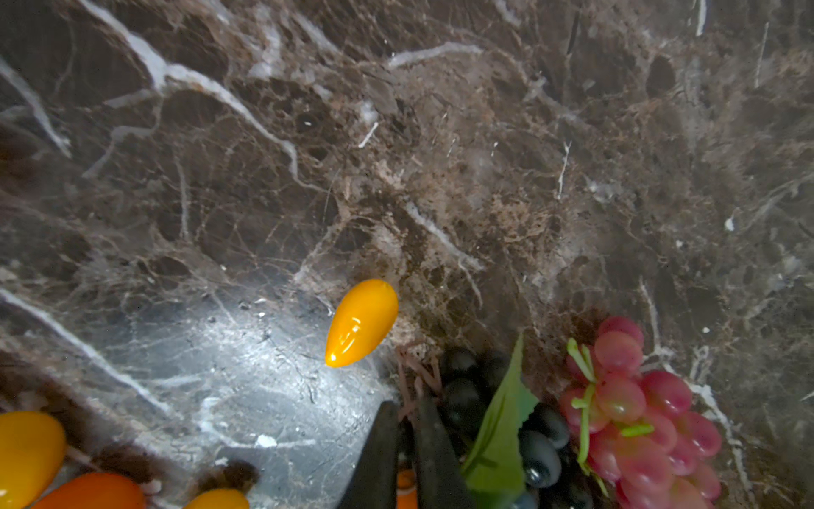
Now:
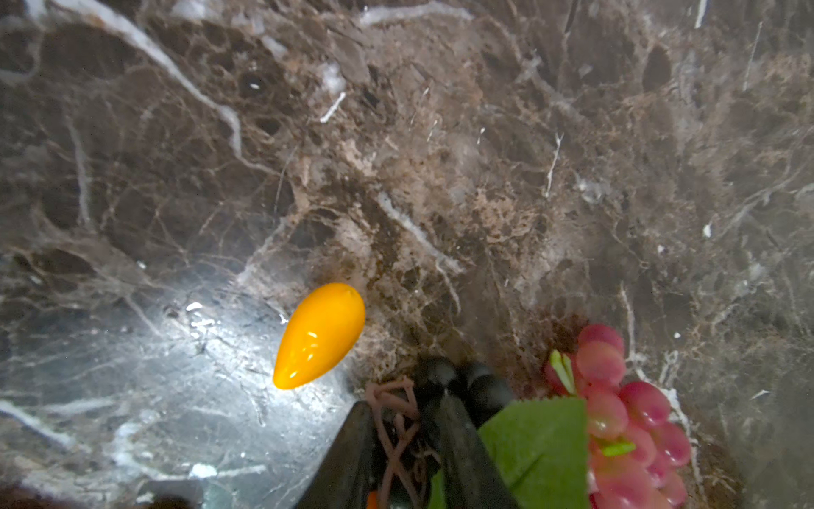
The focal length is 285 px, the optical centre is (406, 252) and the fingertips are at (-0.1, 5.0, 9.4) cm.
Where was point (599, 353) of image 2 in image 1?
[616, 342]
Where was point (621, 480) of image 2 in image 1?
[640, 459]
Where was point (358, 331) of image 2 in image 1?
[392, 320]
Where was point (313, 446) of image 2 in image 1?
[355, 425]
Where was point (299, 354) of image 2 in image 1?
[344, 339]
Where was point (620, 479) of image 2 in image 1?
[639, 458]
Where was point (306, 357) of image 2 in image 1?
[350, 341]
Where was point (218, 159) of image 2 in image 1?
[280, 182]
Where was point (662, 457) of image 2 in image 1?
[689, 445]
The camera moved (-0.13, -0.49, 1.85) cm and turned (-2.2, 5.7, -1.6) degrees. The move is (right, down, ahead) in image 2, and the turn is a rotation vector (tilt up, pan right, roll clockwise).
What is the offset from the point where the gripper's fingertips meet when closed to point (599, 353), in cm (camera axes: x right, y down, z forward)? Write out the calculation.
Same point in image 1: (616, 342)
Lens distortion: small
With the camera's turn undone = (616, 342) rotated by (2.2, -5.7, 1.6) degrees = (571, 330)
Shift in x = 571 - 599 = -28 px
Pixels from centre = 571 - 406 = 165 px
Depth = (focal length * move right - pixels from centre * move ahead) / shift = (285 * (-0.13) - 165 * 1.85) / (-28) = (-37.05 - 305.25) / (-28) = -342.3 / (-28) = 12.2 cm
Right of the camera ≈ 8.3 cm
Down from the camera ≈ 4.1 cm
From the fingertips = (right, down, depth) - fingertips = (8.3, 4.1, 12.2) - (-0.1, 5.0, 9.4) = (8.4, -0.9, 2.8) cm
Is that point where the fingertips would close? no
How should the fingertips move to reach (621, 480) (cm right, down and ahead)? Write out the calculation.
Same point in image 1: (640, 459)
Lens distortion: small
With the camera's turn undone = (640, 459) rotated by (2.2, -5.7, 1.6) degrees = (586, 435)
Shift in y = 435 - 480 = -45 px
Pixels from centre = 435 - 252 = 183 px
Depth = (focal length * move down - pixels from centre * move ahead) / shift = (285 * (-0.49) - 183 * 1.85) / (-45) = (-139.65 - 338.55) / (-45) = -478.2 / (-45) = 10.6 cm
Right of the camera ≈ 8.0 cm
Down from the camera ≈ 8.0 cm
From the fingertips = (right, down, depth) - fingertips = (8.0, 8.0, 10.6) - (-0.1, 5.0, 9.4) = (8.1, 3.0, 1.2) cm
Is that point where the fingertips would close? no
